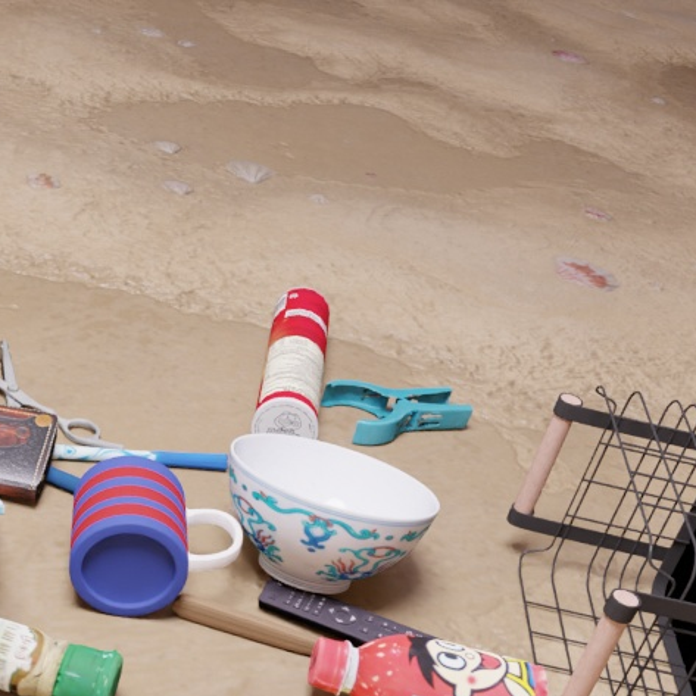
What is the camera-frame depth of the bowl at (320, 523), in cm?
91.2
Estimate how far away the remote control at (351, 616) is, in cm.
88.8
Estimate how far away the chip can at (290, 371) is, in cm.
112.5
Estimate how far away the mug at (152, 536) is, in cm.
87.3
